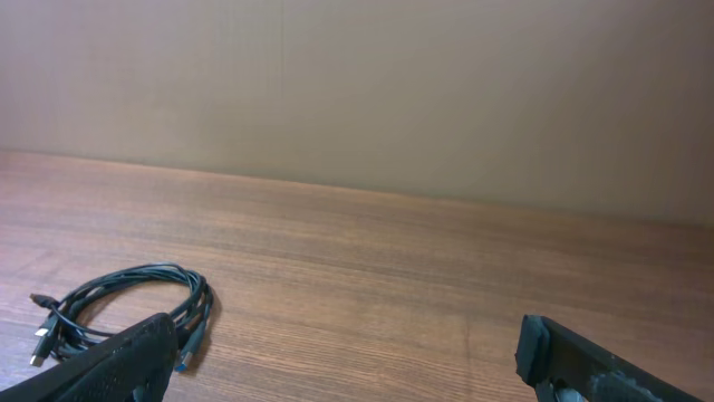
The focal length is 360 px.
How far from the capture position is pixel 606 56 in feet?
1.67

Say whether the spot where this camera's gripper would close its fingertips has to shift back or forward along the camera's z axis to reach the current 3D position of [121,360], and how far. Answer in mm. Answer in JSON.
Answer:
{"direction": "back", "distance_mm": 23}

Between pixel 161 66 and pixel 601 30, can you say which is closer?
pixel 601 30

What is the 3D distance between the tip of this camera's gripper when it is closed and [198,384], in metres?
0.25

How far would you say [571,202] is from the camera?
0.60m

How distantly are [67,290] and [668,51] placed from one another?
2.623 ft

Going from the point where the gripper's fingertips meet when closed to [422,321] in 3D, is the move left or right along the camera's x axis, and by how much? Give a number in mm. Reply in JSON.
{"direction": "right", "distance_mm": 68}

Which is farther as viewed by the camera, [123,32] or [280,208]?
[123,32]

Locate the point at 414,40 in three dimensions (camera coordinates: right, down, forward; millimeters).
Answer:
(91, -238, 538)

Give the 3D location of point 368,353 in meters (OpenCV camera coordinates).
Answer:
(0.014, 0.135, 0.319)

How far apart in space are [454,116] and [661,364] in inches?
15.57

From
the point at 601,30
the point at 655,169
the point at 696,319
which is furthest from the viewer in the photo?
the point at 655,169

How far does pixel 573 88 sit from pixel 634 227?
23.9 cm

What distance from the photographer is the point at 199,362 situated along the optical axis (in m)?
0.30

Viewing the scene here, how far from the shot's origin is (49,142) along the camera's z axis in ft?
2.33

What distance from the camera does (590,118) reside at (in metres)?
0.55

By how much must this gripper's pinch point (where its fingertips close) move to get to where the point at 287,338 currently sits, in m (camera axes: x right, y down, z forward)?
(-0.060, 0.091, 0.234)

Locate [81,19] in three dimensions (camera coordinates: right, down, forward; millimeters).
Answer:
(-453, -301, 597)

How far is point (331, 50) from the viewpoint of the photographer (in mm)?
562

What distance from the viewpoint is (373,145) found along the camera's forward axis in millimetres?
617

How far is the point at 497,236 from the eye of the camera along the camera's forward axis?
0.52m

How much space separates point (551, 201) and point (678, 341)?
0.29 metres

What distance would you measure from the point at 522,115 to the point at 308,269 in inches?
15.92

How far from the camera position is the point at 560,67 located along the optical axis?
52.3 centimetres

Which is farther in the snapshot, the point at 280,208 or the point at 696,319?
the point at 280,208

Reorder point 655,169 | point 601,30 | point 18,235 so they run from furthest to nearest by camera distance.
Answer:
point 655,169, point 601,30, point 18,235

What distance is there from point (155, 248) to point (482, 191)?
505 mm
